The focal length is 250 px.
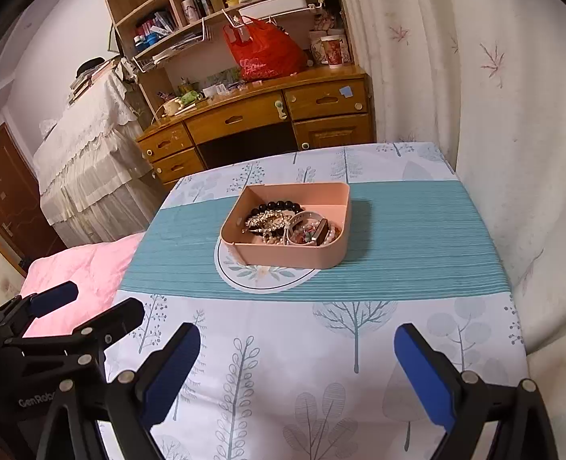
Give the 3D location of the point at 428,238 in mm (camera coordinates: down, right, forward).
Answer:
(8, 201, 297)

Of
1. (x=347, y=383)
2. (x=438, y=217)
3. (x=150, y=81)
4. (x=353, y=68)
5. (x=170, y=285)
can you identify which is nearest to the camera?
(x=347, y=383)

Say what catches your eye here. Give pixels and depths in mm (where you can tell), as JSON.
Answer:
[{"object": "pink tray", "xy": [292, 258], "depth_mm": 313}, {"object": "black bead bracelet", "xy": [280, 206]}]

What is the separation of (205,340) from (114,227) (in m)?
1.61

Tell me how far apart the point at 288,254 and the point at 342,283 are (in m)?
0.08

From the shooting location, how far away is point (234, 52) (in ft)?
3.09

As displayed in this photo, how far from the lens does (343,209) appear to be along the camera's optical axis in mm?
378

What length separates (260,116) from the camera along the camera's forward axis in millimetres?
999

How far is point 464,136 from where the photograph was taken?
0.31m

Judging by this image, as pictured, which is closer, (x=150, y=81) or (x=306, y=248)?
(x=306, y=248)

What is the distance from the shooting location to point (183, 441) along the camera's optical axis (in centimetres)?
19.2

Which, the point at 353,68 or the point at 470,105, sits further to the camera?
the point at 353,68

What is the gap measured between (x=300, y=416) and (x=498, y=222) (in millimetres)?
366

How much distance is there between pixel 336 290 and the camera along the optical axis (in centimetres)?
28.7

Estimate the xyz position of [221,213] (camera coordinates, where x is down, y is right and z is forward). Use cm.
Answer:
(-3.3, -11.9, 46.5)

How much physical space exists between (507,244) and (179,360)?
400 millimetres

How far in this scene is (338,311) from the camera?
0.27m

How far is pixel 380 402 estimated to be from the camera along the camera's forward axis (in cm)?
18.1
